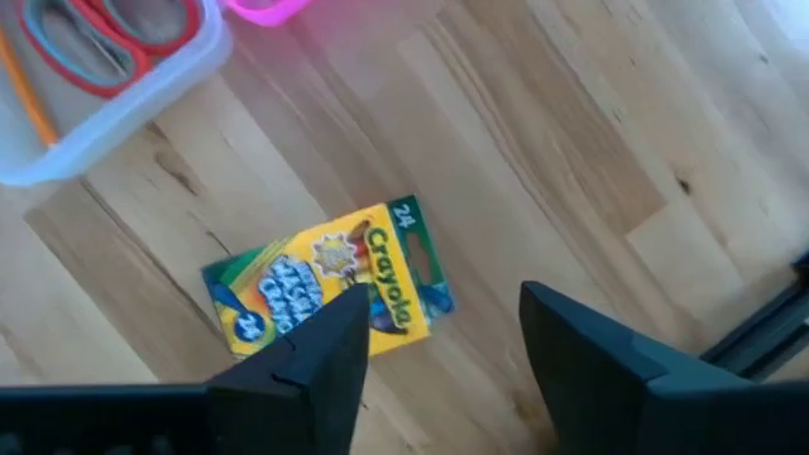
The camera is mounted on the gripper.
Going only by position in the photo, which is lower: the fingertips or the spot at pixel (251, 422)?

The spot at pixel (251, 422).

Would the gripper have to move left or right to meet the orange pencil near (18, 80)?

Left.

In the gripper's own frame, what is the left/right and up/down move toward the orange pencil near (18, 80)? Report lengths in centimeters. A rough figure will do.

Left by 22 centimeters; up by 5 centimeters.

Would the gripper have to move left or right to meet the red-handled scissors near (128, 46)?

Left.

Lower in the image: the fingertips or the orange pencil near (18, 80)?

The fingertips.

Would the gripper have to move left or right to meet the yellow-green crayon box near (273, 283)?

Left.

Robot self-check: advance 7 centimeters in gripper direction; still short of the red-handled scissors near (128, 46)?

Yes.

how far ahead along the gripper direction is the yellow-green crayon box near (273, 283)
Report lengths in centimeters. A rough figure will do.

Around 8 centimeters.

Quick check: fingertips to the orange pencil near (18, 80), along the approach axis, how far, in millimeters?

Around 133 millimeters.

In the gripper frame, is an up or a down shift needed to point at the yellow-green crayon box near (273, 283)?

Down.

